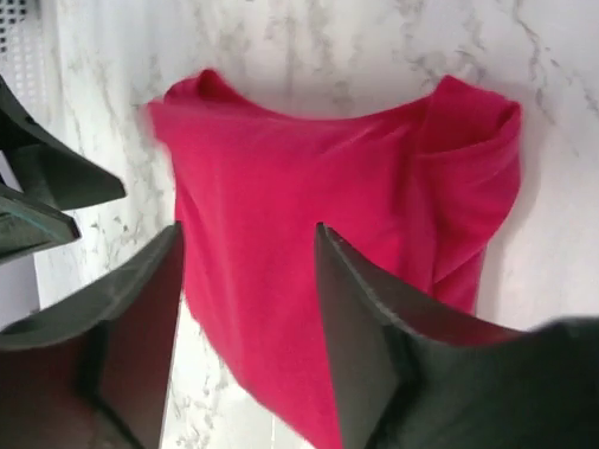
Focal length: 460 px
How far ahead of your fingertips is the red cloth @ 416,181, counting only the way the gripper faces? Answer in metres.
0.027 m
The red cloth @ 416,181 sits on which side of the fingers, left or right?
Right
